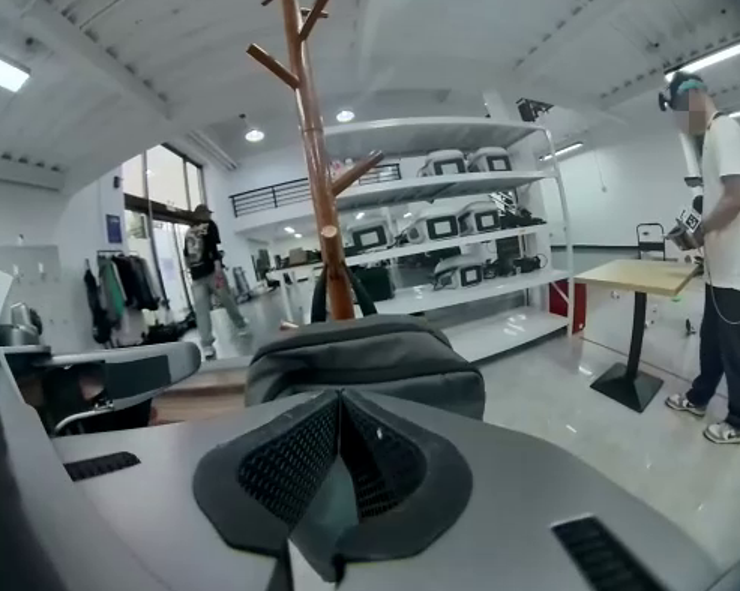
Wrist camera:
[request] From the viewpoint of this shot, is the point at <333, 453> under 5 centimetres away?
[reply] no
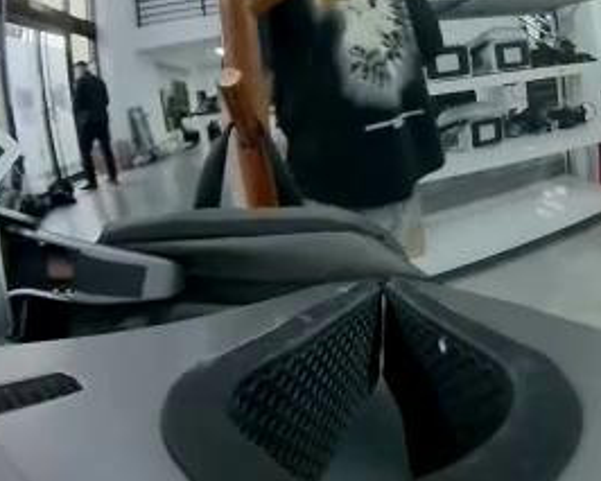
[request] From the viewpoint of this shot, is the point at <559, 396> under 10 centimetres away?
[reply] yes
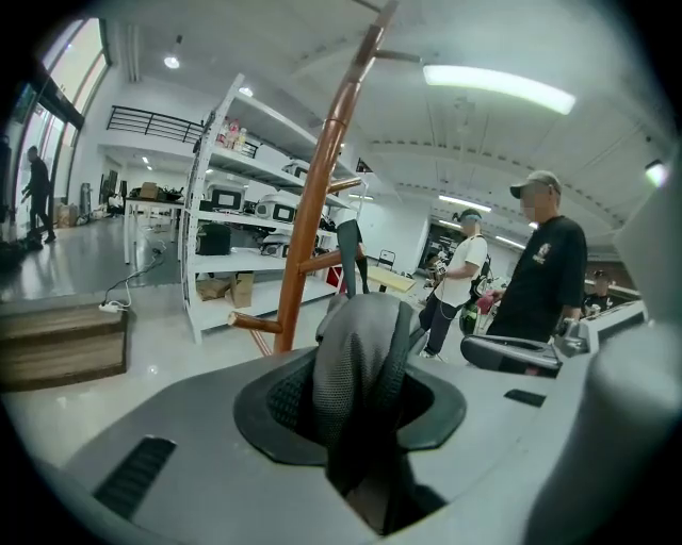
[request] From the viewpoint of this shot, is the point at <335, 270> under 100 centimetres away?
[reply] no
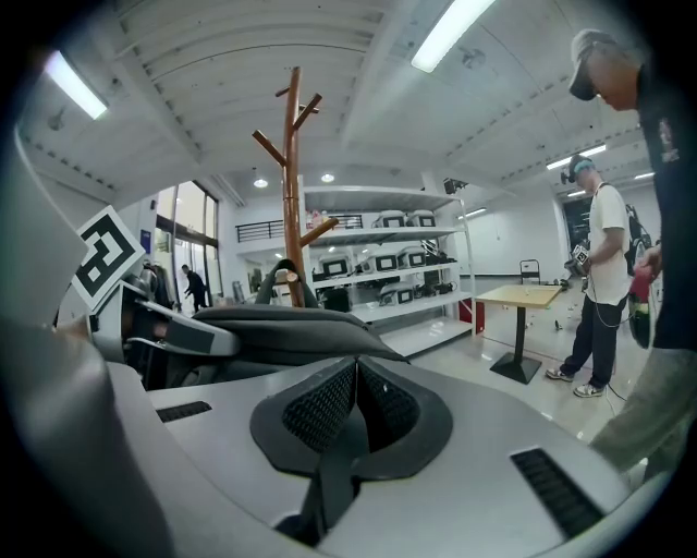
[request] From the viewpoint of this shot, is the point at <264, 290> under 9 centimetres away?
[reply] no
